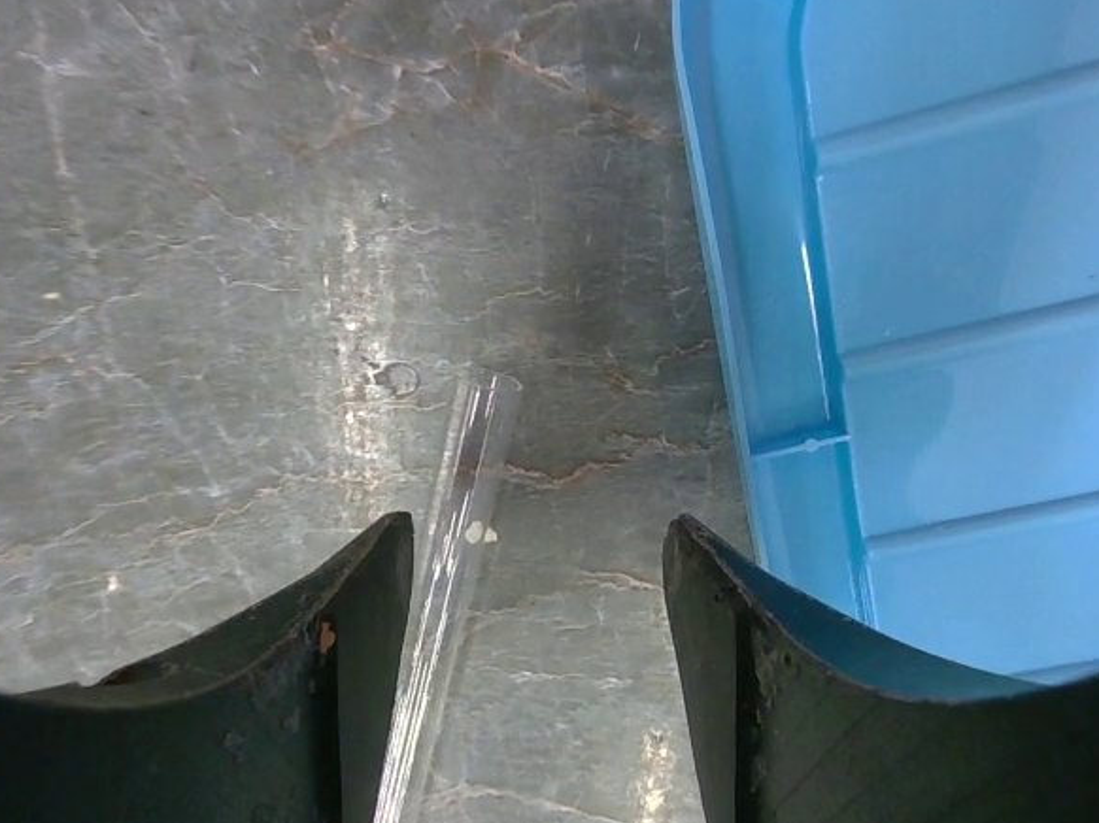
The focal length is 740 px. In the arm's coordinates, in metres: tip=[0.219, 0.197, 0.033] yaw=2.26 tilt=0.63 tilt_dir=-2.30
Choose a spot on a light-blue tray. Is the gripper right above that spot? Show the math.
Light-blue tray: pixel (920, 161)
Where the gripper would land: (547, 494)
Offset right in the picture ≈ 0.071 m
Offset up in the picture ≈ 0.071 m
Picture right, in the arm's axes = (cos(yaw), sin(yaw)) = (cos(2.26), sin(2.26)) = (-0.636, 0.772)
Picture up, in the arm's axes = (-sin(yaw), cos(yaw)) = (-0.772, -0.636)
Move = offset right * picture right + offset up * picture up = 0.071 * (-0.636, 0.772) + 0.071 * (-0.772, -0.636) = (-0.100, 0.010) m
Goal = tip + move = (0.219, 0.197) + (-0.100, 0.010) = (0.119, 0.207) m
Length of the move = sqrt((-0.100)^2 + 0.010^2) = 0.100 m
Lined up (within 0.02 m)? 0.100 >= 0.02, so no
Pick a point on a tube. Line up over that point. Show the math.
Tube: pixel (488, 401)
Where the gripper would land: (547, 494)
Offset right in the picture ≈ -0.014 m
Offset up in the picture ≈ 0.023 m
Picture right, in the arm's axes = (cos(yaw), sin(yaw)) = (cos(2.26), sin(2.26)) = (-0.636, 0.772)
Picture up, in the arm's axes = (-sin(yaw), cos(yaw)) = (-0.772, -0.636)
Move = offset right * picture right + offset up * picture up = -0.014 * (-0.636, 0.772) + 0.023 * (-0.772, -0.636) = (-0.009, -0.025) m
Goal = tip + move = (0.219, 0.197) + (-0.009, -0.025) = (0.210, 0.172) m
Length of the move = sqrt((-0.009)^2 + (-0.025)^2) = 0.027 m
Lined up before the move (within 0.02 m)? 0.027 >= 0.02, so no
